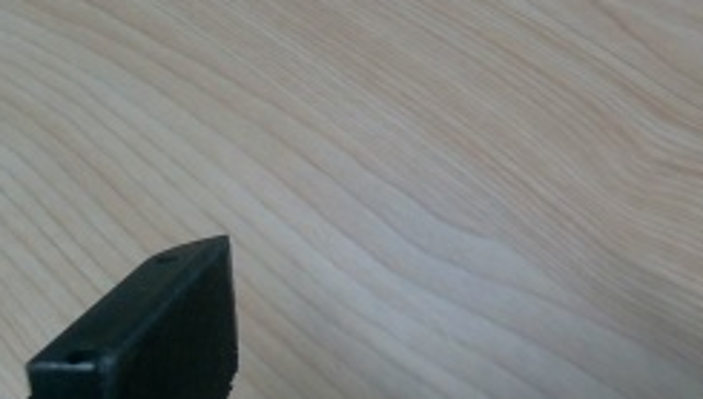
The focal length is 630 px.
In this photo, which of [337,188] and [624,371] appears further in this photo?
[337,188]

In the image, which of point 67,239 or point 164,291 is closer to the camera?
point 164,291

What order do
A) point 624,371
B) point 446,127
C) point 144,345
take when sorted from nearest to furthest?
point 144,345 < point 624,371 < point 446,127

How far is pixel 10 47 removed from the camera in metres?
0.219

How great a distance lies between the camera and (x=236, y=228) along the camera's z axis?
160 millimetres

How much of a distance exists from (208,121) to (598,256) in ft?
0.372

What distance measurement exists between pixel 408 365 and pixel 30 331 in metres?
0.088

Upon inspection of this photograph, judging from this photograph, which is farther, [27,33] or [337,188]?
[27,33]

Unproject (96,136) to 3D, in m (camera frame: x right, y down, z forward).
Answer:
(-0.072, -0.018, 0.187)

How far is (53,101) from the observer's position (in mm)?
199

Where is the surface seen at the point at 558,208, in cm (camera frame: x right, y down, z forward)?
(5.1, 0.2, 15.1)

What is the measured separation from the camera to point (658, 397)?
11.9 centimetres

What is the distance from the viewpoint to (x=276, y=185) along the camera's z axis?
167 mm

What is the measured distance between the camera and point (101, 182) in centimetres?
17.6

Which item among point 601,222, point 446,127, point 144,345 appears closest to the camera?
point 144,345

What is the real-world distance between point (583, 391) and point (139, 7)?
0.621 feet

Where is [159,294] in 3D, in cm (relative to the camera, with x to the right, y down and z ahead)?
(-2.4, 1.2, 7.9)

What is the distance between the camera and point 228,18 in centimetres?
21.5

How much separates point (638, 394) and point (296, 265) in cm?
8.1

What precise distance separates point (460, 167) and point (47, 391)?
11.8 cm

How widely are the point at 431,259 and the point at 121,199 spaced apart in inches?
3.30

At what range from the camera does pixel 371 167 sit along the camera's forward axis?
167 mm

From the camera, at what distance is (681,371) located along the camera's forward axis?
121mm
